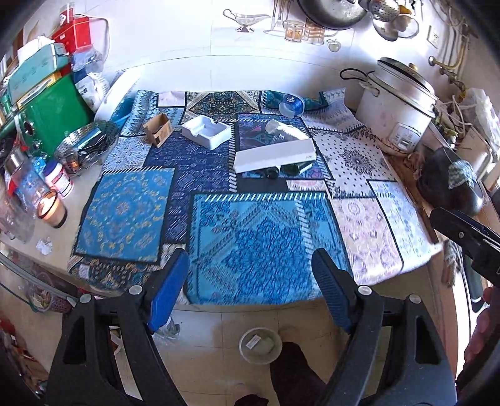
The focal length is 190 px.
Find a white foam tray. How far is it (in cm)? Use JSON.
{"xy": [203, 124], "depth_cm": 46.0}
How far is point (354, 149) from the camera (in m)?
0.473
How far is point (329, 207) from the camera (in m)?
0.339
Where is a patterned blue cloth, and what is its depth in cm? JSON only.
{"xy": [122, 219], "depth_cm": 28.9}
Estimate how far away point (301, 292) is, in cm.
24.9
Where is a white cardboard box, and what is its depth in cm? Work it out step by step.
Pixel: (280, 154)
Edges: (234, 162), (315, 148)
Size in pixels = √((315 − 234)² + (162 − 148)²) = 82 px
Real size ≈ 15.5 cm
Depth = focal length × real size ÷ size in pixels = 190 × 15.5 ÷ 82 = 35.9 cm
